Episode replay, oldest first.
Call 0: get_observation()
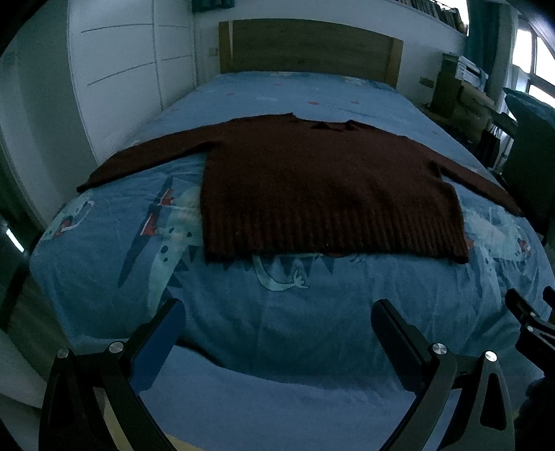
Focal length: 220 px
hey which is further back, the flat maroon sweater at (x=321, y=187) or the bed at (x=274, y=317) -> flat maroon sweater
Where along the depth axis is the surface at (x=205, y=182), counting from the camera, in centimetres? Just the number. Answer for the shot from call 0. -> 34.7
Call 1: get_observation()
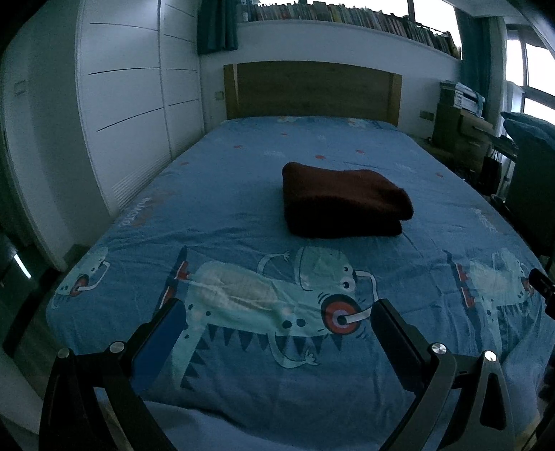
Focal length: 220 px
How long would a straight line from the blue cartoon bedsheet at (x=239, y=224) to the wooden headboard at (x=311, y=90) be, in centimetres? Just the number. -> 169.4
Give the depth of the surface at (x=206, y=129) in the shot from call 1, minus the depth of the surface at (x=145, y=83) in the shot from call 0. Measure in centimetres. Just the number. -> 92.9
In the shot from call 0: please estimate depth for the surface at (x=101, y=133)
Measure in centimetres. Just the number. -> 73.7
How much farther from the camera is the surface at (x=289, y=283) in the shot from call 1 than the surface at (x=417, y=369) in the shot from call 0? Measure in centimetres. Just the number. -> 22.3
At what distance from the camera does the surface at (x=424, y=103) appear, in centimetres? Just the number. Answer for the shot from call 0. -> 155.3
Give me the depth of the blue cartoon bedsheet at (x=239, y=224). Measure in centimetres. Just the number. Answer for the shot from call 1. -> 39.5
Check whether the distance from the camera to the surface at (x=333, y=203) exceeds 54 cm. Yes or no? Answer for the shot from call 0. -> no
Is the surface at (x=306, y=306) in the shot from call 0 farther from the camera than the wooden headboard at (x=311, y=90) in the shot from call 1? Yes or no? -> no
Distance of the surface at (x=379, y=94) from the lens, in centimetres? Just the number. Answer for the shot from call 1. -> 151.7
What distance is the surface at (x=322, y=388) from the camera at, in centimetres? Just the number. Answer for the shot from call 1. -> 16.9
